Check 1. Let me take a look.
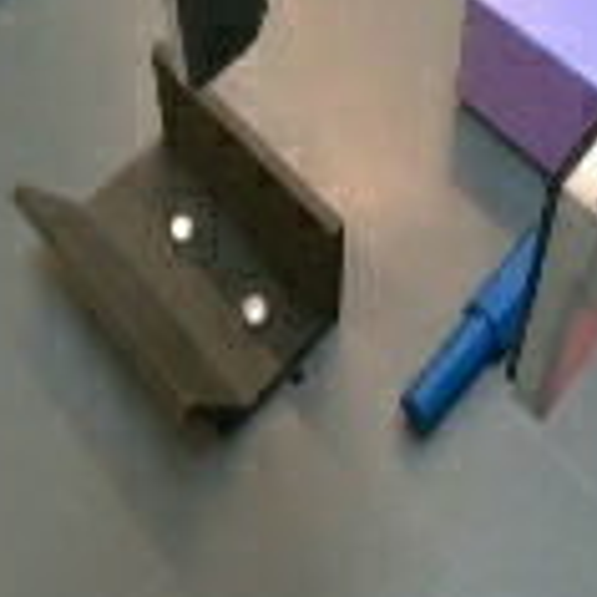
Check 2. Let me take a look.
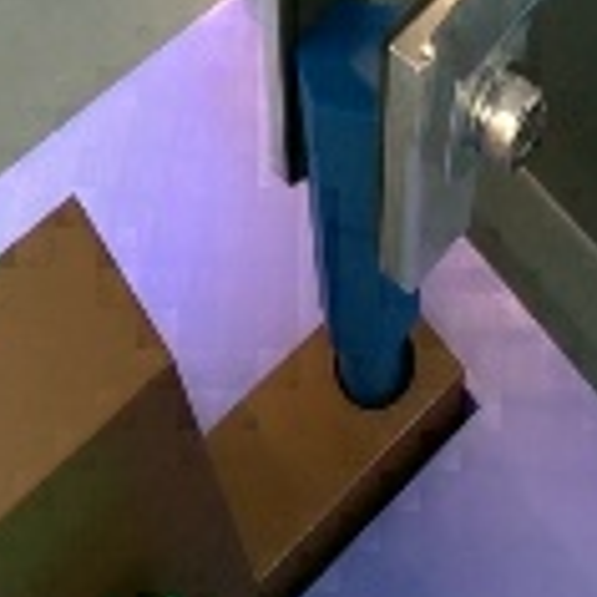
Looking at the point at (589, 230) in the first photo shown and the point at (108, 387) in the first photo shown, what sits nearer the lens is the point at (589, 230) in the first photo shown.
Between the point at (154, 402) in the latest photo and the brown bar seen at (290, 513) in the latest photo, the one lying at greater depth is the brown bar seen at (290, 513) in the latest photo.
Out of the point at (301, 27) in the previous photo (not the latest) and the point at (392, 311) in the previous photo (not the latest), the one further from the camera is the point at (301, 27) in the previous photo (not the latest).
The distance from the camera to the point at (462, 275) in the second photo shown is 20.4 centimeters.
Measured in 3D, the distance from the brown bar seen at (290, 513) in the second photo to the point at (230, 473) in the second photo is 1.6 centimeters.
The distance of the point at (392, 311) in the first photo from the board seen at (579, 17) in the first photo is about 13.5 centimeters.
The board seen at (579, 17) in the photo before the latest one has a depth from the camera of 36.6 centimeters.
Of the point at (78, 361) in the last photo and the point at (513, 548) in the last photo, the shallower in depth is the point at (78, 361) in the last photo.
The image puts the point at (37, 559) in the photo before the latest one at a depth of 30.8 centimeters.
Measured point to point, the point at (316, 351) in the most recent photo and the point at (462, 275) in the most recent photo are 4.4 centimeters apart.
